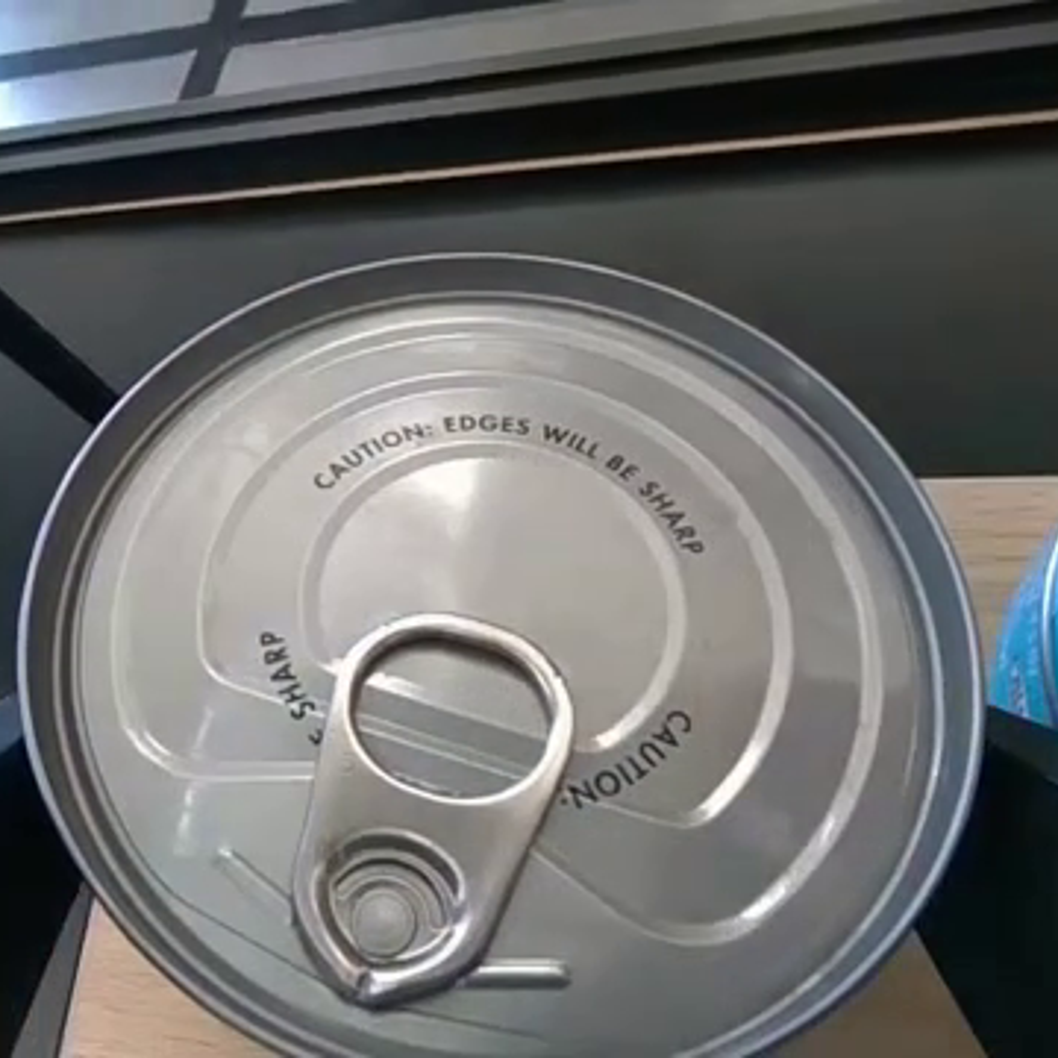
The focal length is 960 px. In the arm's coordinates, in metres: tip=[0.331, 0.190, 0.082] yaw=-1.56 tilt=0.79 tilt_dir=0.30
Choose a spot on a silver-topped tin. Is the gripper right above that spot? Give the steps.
Silver-topped tin: pixel (506, 615)
Where the gripper would land: (481, 703)
Error right in the picture ≈ 0.008 m
Error up in the picture ≈ 0.003 m
Picture right, in the arm's axes = (cos(yaw), sin(yaw)) = (cos(-1.56), sin(-1.56)) = (0.011, -1.000)
Picture up, in the arm's axes = (-sin(yaw), cos(yaw)) = (1.000, 0.011)
Move = error right × picture right + error up × picture up = 0.008 × (0.011, -1.000) + 0.003 × (1.000, 0.011) = (0.003, -0.008) m
New position = tip + move = (0.331, 0.190) + (0.003, -0.008) = (0.334, 0.182) m
Distance to move = √(0.003² + (-0.008)²) = 0.009 m
Lined up (within 0.02 m)? 0.009 < 0.02, so yes
